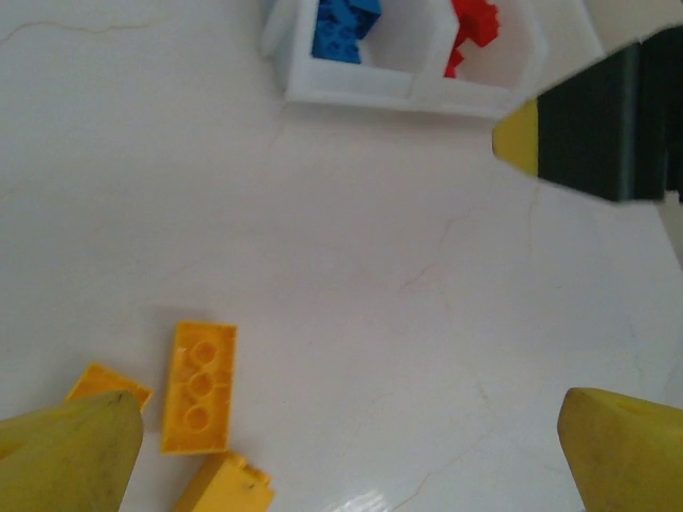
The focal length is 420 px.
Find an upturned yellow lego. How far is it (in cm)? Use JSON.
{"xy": [201, 386], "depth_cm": 21.4}
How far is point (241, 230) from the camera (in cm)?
26.9
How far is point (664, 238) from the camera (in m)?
0.566
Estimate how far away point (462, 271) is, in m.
0.356
